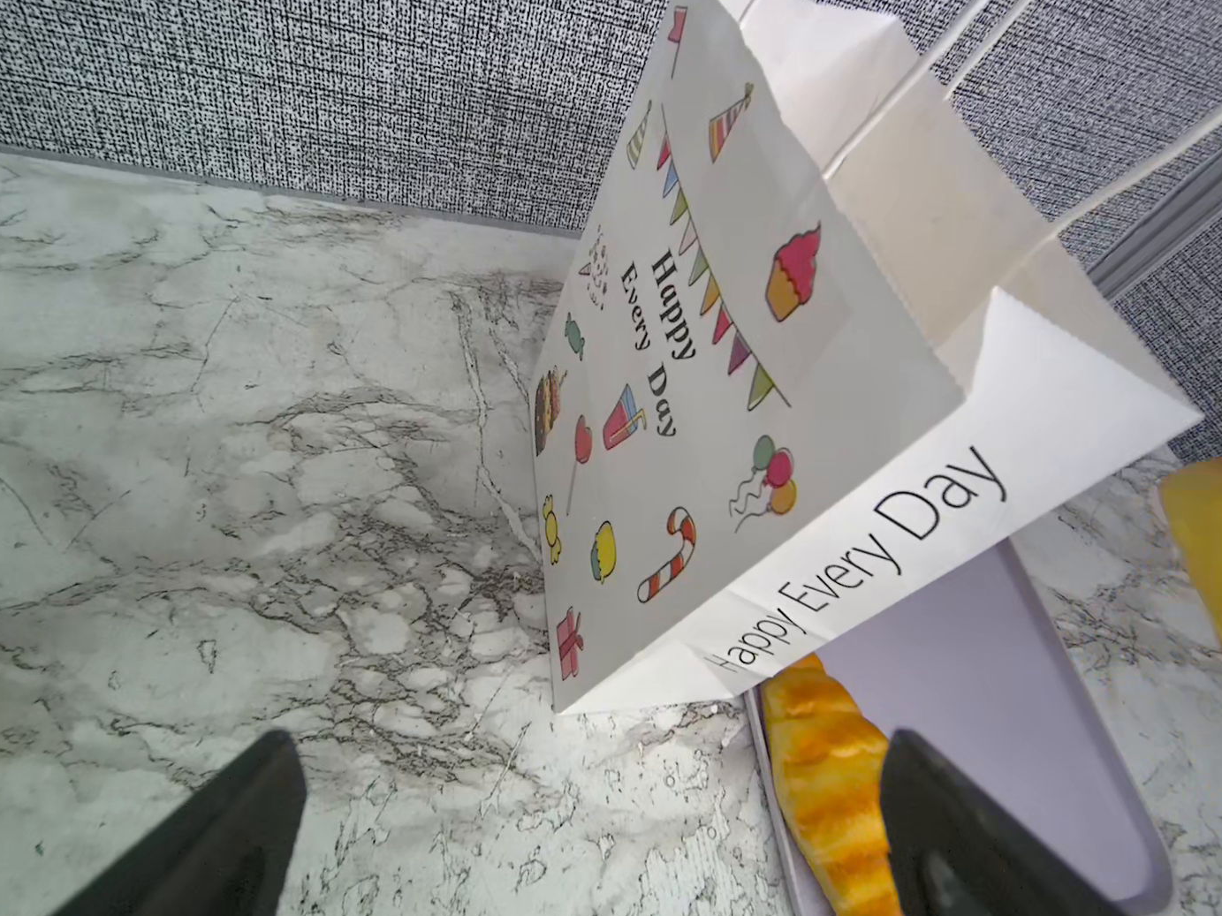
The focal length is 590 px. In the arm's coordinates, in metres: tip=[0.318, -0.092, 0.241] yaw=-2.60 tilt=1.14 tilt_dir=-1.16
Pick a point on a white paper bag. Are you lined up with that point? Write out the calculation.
White paper bag: pixel (769, 343)
Spot straight below the gripper: (439, 865)
Error right in the image ≈ 0.052 m
Error up in the image ≈ 0.098 m
Image right, in the arm's axes = (cos(yaw), sin(yaw)) = (cos(-2.60), sin(-2.60)) = (-0.857, -0.516)
Image up, in the arm's axes = (-sin(yaw), cos(yaw)) = (0.516, -0.857)
Move = error right × image right + error up × image up = 0.052 × (-0.857, -0.516) + 0.098 × (0.516, -0.857) = (0.006, -0.111) m
Goal = tip + move = (0.318, -0.092) + (0.006, -0.111) = (0.324, -0.203) m
Length of the move = √(0.006² + (-0.111)²) = 0.111 m
Lined up (within 0.02 m)? 0.111 ≥ 0.02, so no
